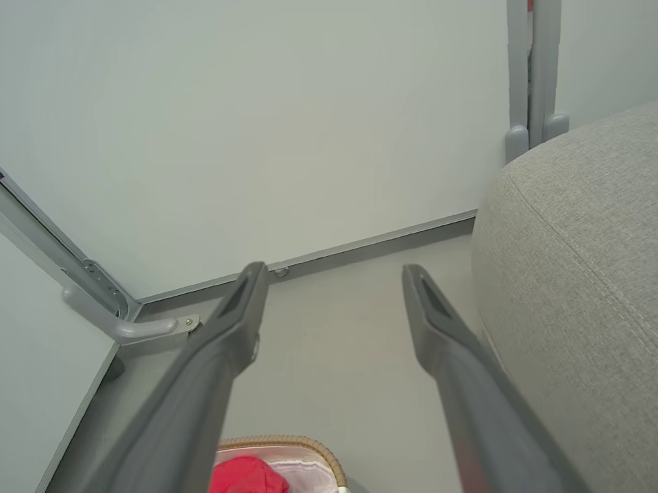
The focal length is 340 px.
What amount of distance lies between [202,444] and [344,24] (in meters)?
0.58

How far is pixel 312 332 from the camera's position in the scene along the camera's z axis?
2.327 feet

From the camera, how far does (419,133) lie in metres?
0.61

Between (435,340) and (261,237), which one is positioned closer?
(435,340)

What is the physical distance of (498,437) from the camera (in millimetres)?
59

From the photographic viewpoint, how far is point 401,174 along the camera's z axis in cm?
65.8

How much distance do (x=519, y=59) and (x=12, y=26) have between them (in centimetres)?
79.7

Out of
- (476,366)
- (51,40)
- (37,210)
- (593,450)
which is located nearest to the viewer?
(476,366)

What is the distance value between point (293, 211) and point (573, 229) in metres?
0.52

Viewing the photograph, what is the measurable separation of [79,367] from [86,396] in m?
0.06

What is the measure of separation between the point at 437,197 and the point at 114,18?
0.63 metres

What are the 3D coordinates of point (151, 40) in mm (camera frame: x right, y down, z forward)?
(-274, -319, 505)

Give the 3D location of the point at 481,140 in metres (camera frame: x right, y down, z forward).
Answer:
(0.279, -0.195, 0.616)

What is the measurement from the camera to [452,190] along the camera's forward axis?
681 millimetres

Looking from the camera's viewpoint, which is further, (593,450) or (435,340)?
(593,450)

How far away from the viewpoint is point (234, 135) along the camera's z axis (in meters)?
0.61

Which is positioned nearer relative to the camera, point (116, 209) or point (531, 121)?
point (531, 121)

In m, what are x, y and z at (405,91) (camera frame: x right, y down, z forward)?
(0.128, -0.261, 0.563)

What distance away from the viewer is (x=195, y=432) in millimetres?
61

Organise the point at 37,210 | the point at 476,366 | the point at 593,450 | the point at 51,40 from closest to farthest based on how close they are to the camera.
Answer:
the point at 476,366 → the point at 593,450 → the point at 51,40 → the point at 37,210

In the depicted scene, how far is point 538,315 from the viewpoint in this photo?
28.1 centimetres

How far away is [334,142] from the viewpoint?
61.6cm

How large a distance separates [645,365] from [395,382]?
0.42 metres
